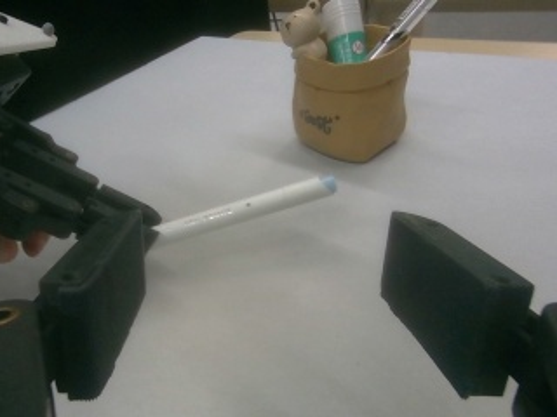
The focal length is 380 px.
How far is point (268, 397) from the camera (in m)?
0.166
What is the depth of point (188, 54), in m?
0.577
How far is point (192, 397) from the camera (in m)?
0.174
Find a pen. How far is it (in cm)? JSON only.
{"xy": [244, 209], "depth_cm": 21.5}
